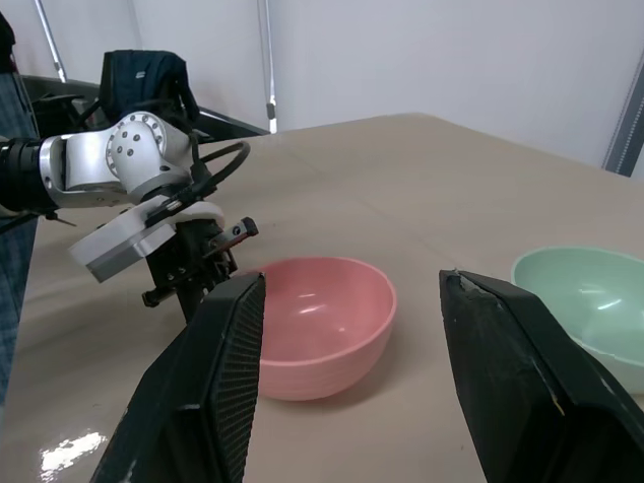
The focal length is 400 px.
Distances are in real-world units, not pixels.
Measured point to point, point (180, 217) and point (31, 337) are 18.6 cm apart.
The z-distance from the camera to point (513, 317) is 6.9 cm.
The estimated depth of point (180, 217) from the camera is 27.1 cm.
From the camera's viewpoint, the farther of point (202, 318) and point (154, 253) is point (154, 253).
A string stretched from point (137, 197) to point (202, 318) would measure 25.1 cm.
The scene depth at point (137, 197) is 29.1 cm.
